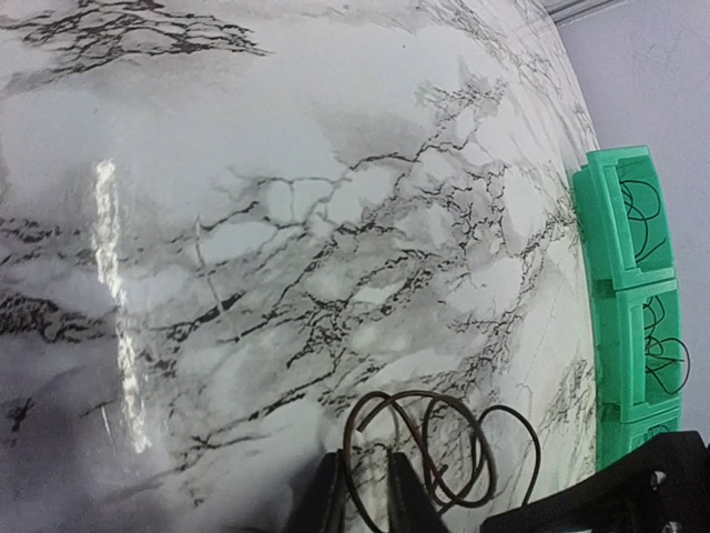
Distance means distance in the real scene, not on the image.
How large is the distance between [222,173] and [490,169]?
0.143 metres

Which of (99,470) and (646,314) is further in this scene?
(646,314)

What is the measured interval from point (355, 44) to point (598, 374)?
1.083ft

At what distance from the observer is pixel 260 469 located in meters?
0.082

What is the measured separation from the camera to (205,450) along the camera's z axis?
7.4 centimetres

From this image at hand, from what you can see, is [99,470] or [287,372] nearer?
[99,470]

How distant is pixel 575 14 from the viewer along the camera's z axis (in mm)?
481

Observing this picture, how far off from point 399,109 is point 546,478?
22.7cm

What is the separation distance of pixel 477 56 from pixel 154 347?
234 millimetres

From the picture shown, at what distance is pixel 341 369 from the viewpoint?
10.3 cm

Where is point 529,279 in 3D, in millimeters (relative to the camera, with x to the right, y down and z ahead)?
(94, 3, 197)

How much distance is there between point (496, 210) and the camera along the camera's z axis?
179mm

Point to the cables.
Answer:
(409, 393)

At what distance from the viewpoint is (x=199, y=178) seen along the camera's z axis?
8.2cm

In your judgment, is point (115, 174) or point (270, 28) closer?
point (115, 174)

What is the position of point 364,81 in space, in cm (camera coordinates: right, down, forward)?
(0.1, -7.1, 12.7)

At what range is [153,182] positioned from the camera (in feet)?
0.245

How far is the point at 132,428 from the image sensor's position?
0.211ft
